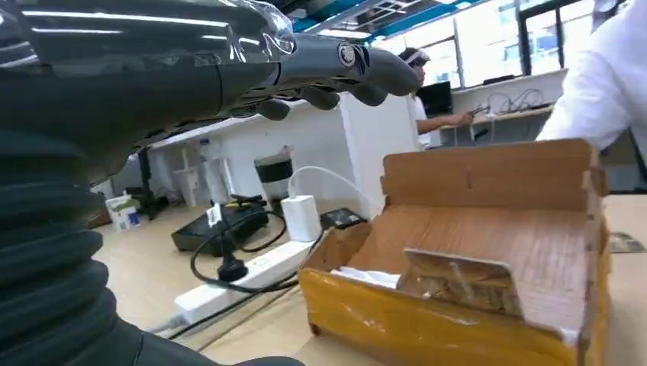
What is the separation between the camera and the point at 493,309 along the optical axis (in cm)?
17.3

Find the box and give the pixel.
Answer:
(427, 329)

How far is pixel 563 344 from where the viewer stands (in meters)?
0.15

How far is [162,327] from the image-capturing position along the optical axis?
0.35 meters

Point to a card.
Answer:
(461,283)

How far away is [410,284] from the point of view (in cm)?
22.9

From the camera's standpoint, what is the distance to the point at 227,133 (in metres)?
1.06

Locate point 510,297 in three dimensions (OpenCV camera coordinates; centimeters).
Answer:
(8.9, 5.5, 15.9)

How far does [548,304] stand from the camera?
0.664 feet

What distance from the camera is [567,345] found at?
15.2 centimetres

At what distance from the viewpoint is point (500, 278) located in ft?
0.49
